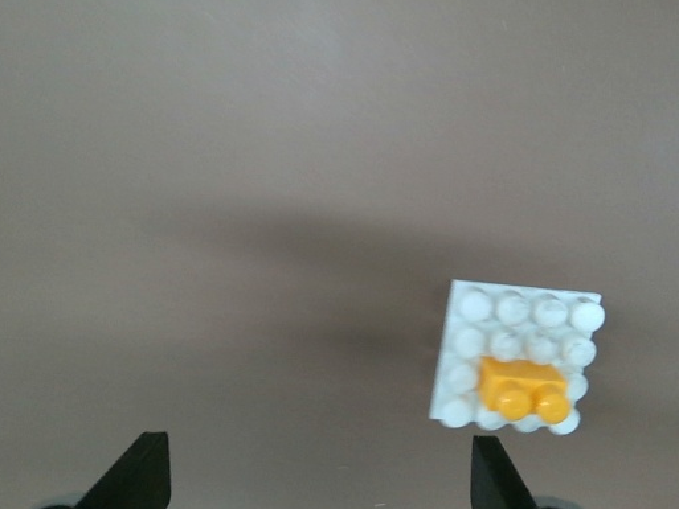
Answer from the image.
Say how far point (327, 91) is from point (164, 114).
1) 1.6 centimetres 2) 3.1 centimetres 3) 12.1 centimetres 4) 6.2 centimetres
3
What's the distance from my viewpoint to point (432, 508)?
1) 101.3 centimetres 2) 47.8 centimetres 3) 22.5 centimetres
2
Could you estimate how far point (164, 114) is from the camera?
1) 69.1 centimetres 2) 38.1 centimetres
2
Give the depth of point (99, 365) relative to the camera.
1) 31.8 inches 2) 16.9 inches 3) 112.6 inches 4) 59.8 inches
2
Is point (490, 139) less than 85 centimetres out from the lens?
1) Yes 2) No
1
